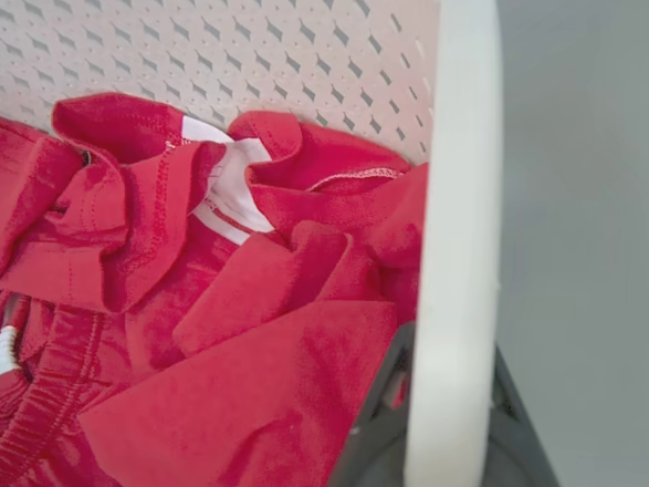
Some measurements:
Input: So how far away from us is pixel [134, 329] in this picture in millimetres?
Output: Roughly 207 mm.
Input: Estimate the distance between the camera and pixel [194, 59]. (Unit: millimetres)
Output: Roughly 223 mm.
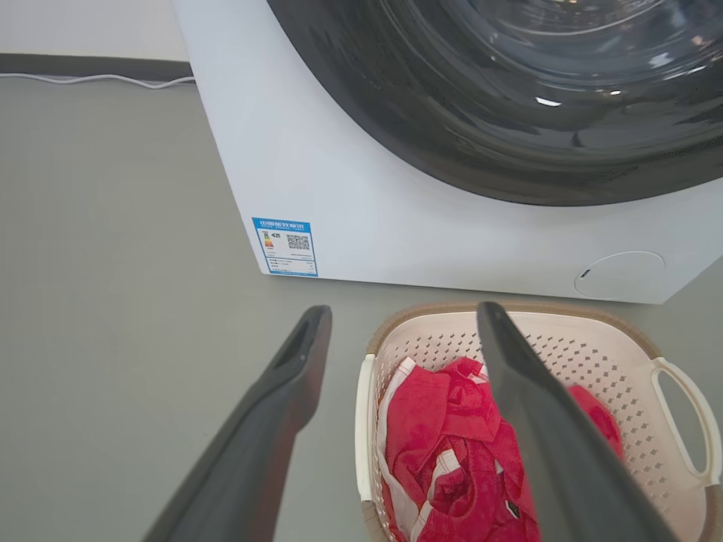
Input: So how far away from us is pixel [314, 49] in this picture in millimetres?
Output: Roughly 299 mm.
Input: Estimate the distance between the camera and pixel [6, 168]. (Unit: millimetres)
Output: Roughly 793 mm.
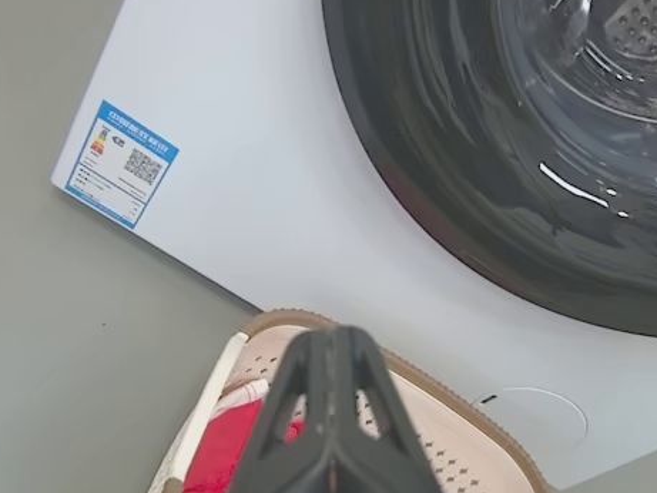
Input: So how far away from us is pixel [442, 116] in this picture in millimetres?
Output: Roughly 509 mm.
Input: Estimate the distance between the camera and pixel [510, 185]. (Unit: millimetres)
Output: Roughly 532 mm.
